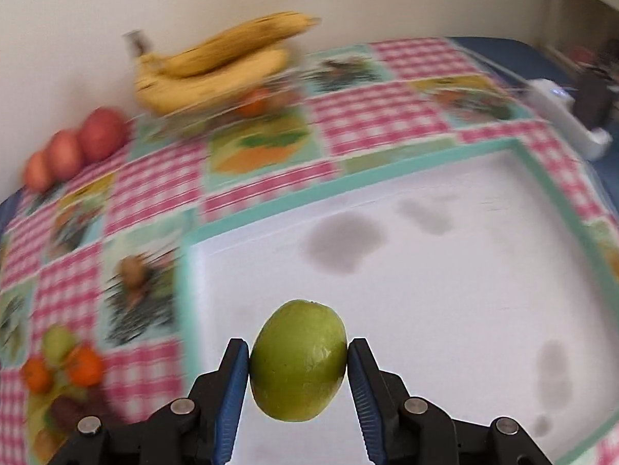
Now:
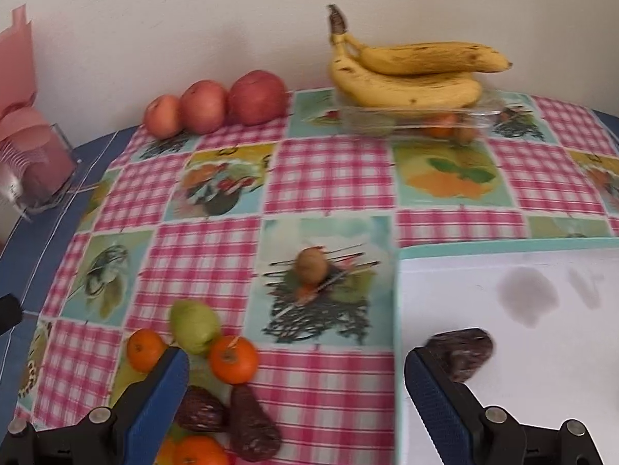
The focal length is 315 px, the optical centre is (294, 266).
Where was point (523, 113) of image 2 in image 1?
[356, 62]
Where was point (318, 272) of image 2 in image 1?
[132, 277]
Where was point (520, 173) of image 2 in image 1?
[338, 121]
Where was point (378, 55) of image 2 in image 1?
[177, 62]
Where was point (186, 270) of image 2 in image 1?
[57, 303]
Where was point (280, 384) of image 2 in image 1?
[121, 381]
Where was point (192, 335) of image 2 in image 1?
[51, 355]
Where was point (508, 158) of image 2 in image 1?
[328, 111]
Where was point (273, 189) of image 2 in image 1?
[112, 213]
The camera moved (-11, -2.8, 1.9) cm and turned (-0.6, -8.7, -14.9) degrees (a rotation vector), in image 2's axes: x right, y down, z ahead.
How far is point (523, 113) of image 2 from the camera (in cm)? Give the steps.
In image 1: (356, 62)
Lens distortion: too large to triangulate
Depth by eye ≈ 30.3 cm
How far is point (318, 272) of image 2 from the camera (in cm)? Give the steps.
In image 1: (132, 277)
Lens distortion: too large to triangulate
Depth by eye ≈ 23.3 cm
